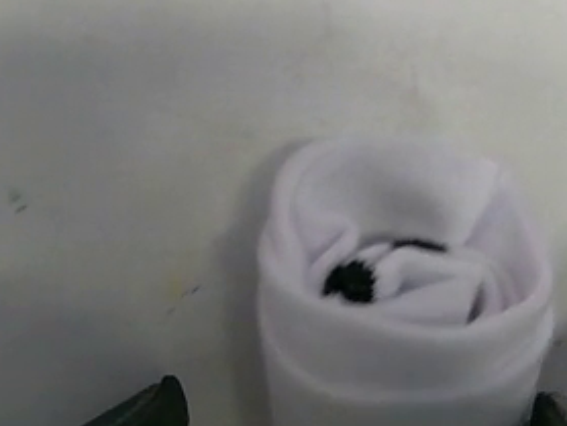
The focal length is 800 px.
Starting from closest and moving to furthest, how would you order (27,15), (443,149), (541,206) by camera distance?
(27,15)
(443,149)
(541,206)

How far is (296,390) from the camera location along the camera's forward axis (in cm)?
14.0

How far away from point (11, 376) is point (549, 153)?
0.137 metres

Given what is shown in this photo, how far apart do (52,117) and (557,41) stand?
12.3cm

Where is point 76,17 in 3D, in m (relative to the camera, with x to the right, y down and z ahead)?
(-0.032, -0.030, 0.135)

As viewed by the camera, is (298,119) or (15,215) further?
(298,119)

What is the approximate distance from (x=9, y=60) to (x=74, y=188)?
0.022m

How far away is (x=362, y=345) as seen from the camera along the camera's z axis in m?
0.133

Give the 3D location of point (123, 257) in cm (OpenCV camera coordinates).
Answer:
(-2.8, 0.8, 14.5)

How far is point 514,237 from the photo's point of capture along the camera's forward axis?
0.515 feet

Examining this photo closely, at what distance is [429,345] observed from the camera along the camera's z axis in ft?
0.432

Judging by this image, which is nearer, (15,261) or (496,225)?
(15,261)

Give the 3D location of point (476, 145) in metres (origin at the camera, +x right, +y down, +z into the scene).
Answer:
(0.045, -0.016, 0.186)

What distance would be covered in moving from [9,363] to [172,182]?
0.136 ft

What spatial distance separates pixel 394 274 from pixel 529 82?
0.244 ft

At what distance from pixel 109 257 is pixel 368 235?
4.9cm

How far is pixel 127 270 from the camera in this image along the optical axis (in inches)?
5.73

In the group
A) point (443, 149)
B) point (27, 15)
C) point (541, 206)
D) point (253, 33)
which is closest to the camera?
point (27, 15)

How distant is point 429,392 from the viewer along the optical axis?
13.6 centimetres

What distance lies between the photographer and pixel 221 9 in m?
0.147

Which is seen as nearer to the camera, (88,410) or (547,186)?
(88,410)

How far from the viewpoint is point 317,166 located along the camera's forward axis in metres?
0.157

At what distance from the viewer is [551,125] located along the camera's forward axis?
0.654 ft
